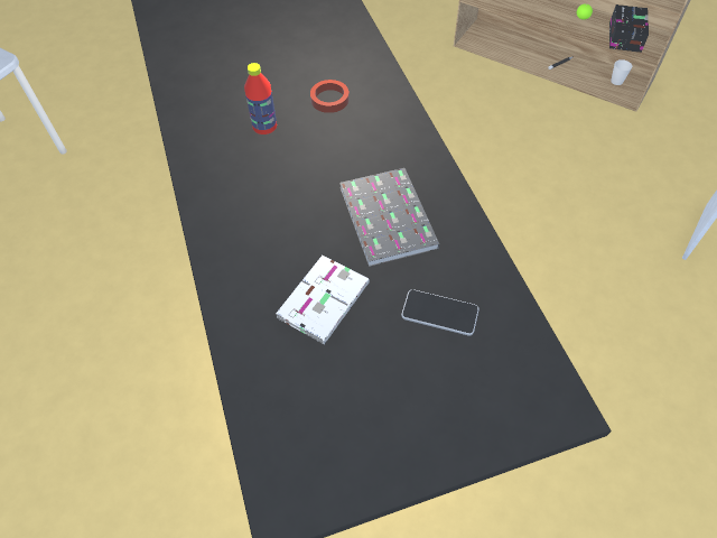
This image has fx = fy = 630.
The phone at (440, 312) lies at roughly 129 cm from the camera.
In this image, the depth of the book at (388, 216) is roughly 141 cm.
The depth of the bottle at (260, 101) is 151 cm.
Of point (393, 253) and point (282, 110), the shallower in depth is point (393, 253).
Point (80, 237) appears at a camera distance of 236 cm.
